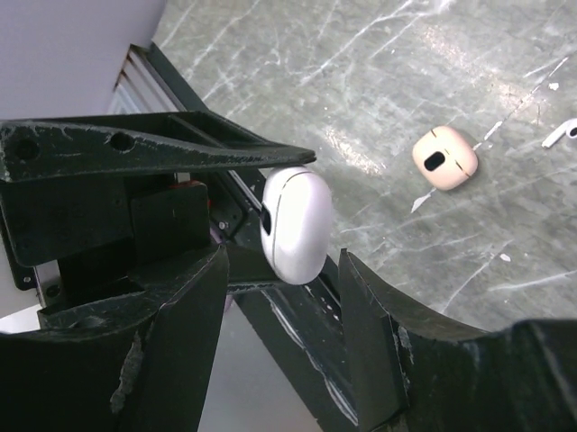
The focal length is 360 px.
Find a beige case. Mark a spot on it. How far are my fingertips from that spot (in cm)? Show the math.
Where the fingertips would meet: at (282, 258), depth: about 14.9 cm
Beige case: at (444, 157), depth: about 30.5 cm
Ahead = object depth - fingertip depth = 30.5 - 14.9 = 15.6 cm
Right of the fingertips: about 13.4 cm
Down from the fingertips: about -6.8 cm
Total distance = sqrt(ahead^2 + right^2 + down^2) = sqrt(15.6^2 + 13.4^2 + (-6.8)^2) = 21.7 cm
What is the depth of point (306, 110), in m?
0.41
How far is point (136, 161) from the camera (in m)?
0.15
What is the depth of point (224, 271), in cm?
13.6
